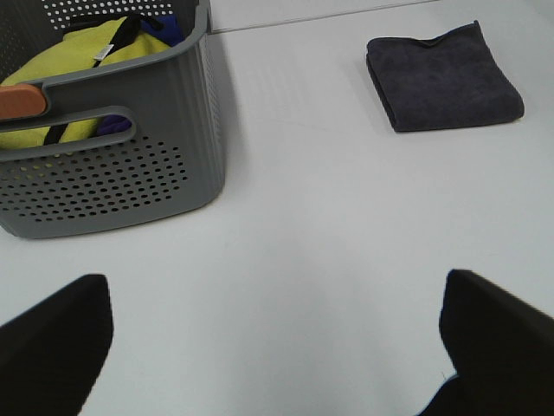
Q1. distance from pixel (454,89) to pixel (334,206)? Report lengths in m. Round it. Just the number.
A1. 0.21

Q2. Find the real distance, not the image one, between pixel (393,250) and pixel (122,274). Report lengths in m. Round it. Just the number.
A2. 0.25

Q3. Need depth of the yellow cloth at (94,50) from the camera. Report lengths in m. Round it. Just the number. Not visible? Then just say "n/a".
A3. 0.47

